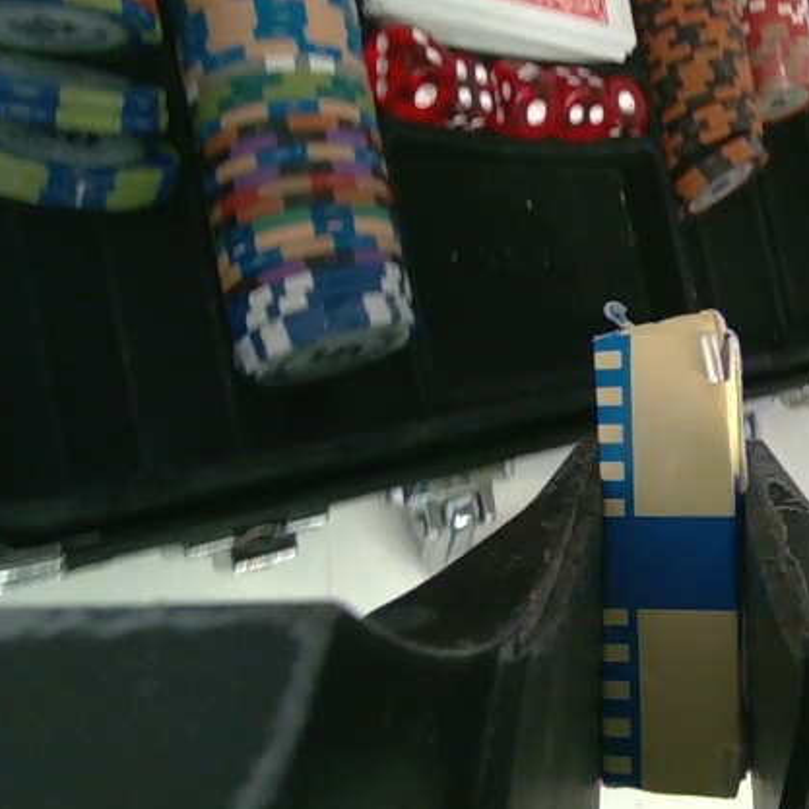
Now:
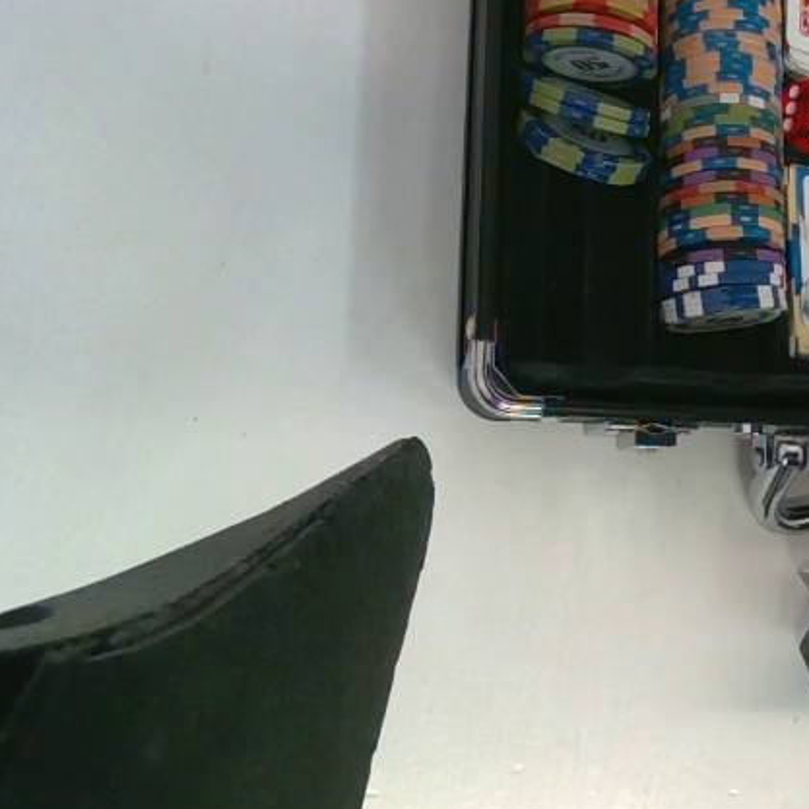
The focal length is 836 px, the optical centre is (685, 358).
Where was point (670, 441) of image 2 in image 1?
[288, 544]
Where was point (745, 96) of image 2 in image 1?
[304, 57]
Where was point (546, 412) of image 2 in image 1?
[70, 565]
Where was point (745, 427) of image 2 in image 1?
[396, 493]
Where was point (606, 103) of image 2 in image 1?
[77, 87]
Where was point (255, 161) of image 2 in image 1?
out of view
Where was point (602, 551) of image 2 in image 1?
hidden
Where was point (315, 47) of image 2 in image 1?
out of view
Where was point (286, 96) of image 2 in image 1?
out of view
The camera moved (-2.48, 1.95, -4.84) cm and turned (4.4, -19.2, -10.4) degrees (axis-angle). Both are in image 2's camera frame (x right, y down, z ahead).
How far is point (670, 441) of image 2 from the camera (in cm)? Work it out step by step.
Match in image 1: (288, 544)
Lens distortion: small
Without the rotation = (288, 544) rotated by (-4.4, 19.2, 10.4) degrees = (560, 546)
Disparity in x = 560 - 670 = -110 px
Pixels from centre = 560 - 685 = -125 px
Depth = (focal length * move right - pixels from centre * move ahead) / disparity = (836 * (-2.48) - (-125) * (-4.84)) / (-110) = (-2073.28 - 605) / (-110) = -2678.28 / (-110) = 24.3 cm
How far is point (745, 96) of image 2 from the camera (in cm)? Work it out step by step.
Match in image 1: (304, 57)
Lens distortion: small
Without the rotation = (304, 57) rotated by (-4.4, 19.2, 10.4) degrees = (659, 115)
Disparity in x = 659 - 745 = -86 px
Pixels from centre = 659 - 685 = -26 px
Depth = (focal length * move right - pixels from centre * move ahead) / disparity = (836 * (-2.48) - (-26) * (-4.84)) / (-86) = (-2073.28 - 125.84) / (-86) = -2199.12 / (-86) = 25.6 cm
